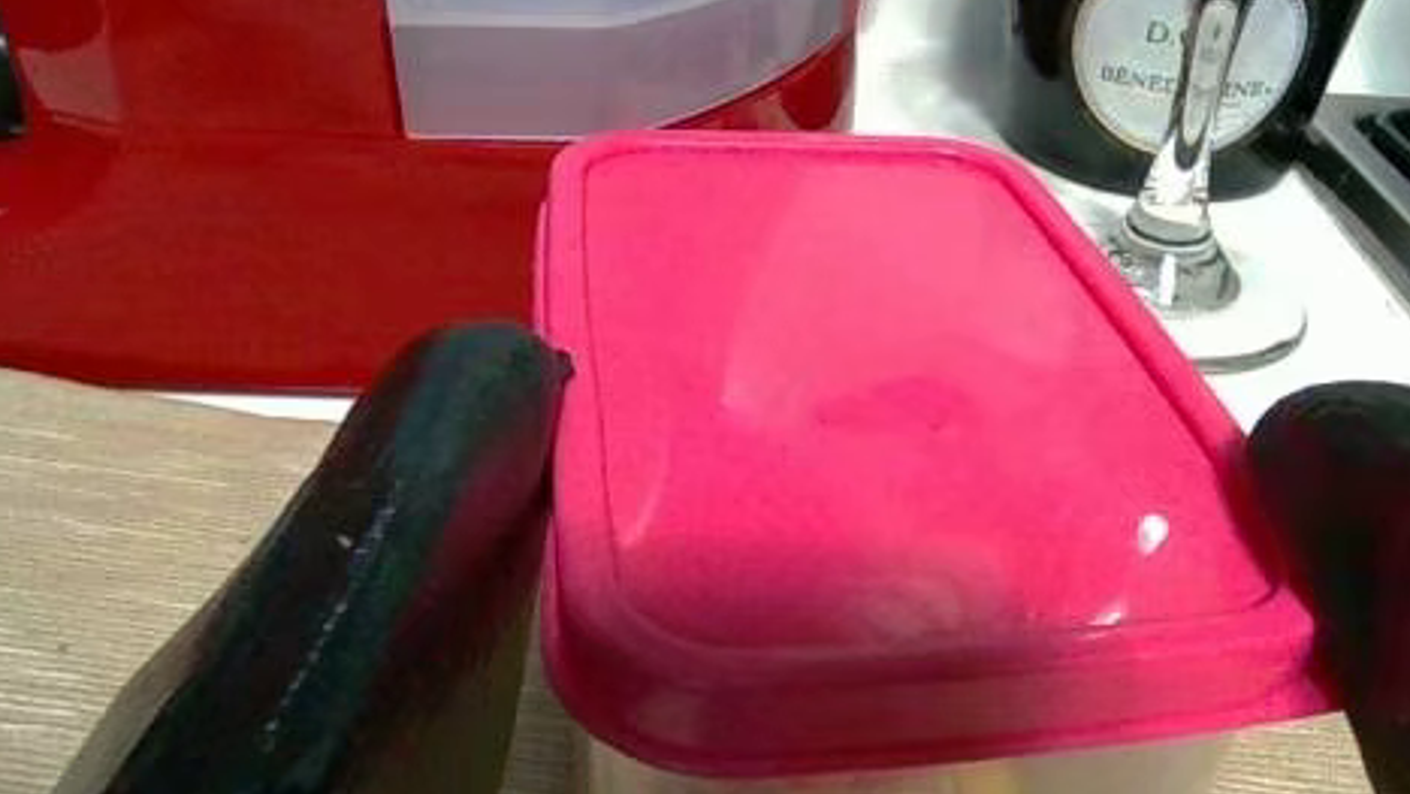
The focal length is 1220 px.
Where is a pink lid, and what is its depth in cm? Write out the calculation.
Pixel: (901, 490)
Opposite edges: (558, 455), (1243, 449)
Apparent size = √((1243 - 558)² + (455 - 449)²) = 685 px
True size ≈ 5.8 cm
Distance = focal length · true size / apparent size = 1220 · 5.8 / 685 = 10.3 cm
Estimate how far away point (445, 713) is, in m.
0.07
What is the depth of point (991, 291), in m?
0.13
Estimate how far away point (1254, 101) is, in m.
0.29
